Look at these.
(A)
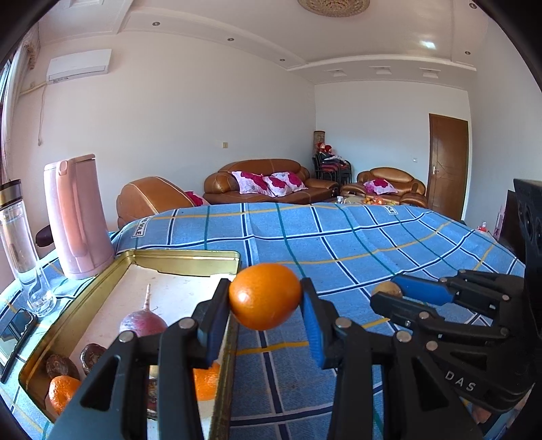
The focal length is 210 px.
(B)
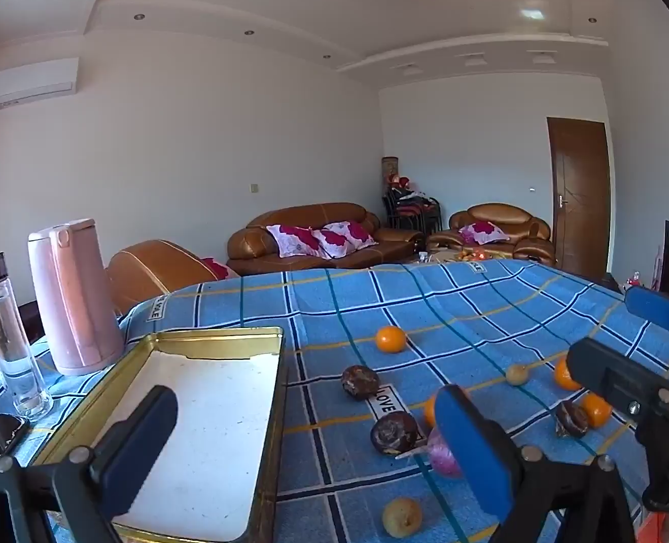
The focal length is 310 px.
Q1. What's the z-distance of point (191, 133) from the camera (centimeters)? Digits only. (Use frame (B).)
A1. 236.5

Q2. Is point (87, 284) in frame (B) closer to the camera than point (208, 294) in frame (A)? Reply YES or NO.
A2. NO

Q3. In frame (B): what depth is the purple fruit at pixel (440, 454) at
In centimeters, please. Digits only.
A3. 18.2

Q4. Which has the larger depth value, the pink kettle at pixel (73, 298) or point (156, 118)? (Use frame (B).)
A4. point (156, 118)

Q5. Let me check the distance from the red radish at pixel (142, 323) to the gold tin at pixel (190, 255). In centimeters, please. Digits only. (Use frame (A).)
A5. 15.0

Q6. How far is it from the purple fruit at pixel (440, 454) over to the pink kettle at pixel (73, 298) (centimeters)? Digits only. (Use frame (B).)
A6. 42.7

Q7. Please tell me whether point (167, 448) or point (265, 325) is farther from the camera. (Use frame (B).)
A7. point (265, 325)

